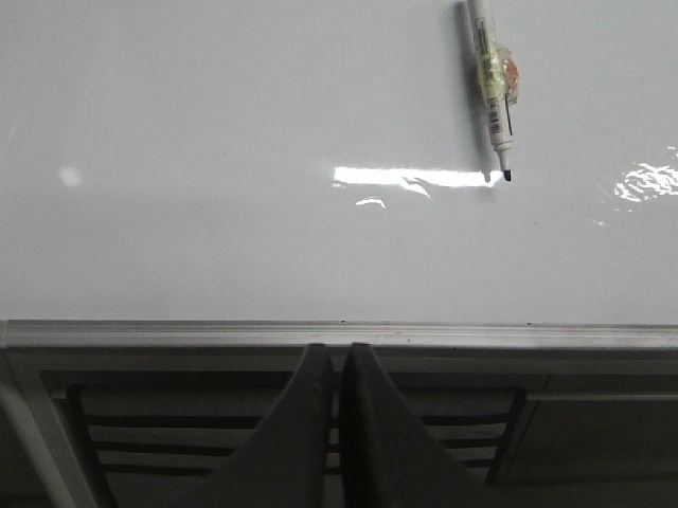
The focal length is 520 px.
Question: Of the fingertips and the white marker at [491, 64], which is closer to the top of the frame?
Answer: The white marker at [491, 64] is closer to the top edge than the fingertips.

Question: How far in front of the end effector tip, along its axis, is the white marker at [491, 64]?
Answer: Close to 0.264 meters.

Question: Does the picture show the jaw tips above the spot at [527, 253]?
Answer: No.

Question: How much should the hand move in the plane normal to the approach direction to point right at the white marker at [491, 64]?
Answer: Move the gripper 0.104 meters to the right and 0.055 meters up.

